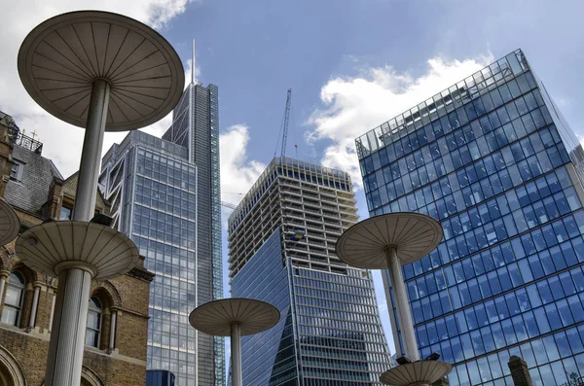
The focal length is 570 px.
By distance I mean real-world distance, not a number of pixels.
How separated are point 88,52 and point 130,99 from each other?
2709mm

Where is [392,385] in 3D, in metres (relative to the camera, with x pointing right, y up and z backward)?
(4.57, -8.73, -25.78)

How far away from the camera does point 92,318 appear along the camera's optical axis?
2653 centimetres

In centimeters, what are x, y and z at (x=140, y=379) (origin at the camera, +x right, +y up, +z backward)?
(-710, -877, -2669)

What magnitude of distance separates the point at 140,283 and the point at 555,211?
5470 cm

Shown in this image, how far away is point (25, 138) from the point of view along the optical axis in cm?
3072

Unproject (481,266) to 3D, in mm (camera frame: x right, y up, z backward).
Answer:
(24001, -9378, -72125)

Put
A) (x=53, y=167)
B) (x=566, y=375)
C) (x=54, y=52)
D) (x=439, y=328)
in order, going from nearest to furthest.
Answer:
(x=54, y=52)
(x=53, y=167)
(x=566, y=375)
(x=439, y=328)

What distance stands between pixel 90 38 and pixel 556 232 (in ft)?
202

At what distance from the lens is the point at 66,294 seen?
16.3 metres

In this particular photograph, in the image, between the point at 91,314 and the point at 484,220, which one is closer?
the point at 91,314

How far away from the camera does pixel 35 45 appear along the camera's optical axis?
18922mm

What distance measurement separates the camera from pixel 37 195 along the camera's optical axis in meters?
28.5

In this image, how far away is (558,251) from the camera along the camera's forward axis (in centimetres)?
6562

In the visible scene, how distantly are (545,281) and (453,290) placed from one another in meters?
12.0

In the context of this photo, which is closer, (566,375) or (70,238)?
(70,238)

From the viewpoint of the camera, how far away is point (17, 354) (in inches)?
886

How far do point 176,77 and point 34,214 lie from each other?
36.4ft

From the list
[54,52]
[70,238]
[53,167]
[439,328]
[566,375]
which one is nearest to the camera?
[70,238]

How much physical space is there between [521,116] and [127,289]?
63.1 meters

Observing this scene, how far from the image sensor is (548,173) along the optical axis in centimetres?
6994

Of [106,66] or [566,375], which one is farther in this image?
[566,375]

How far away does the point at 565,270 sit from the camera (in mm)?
63906
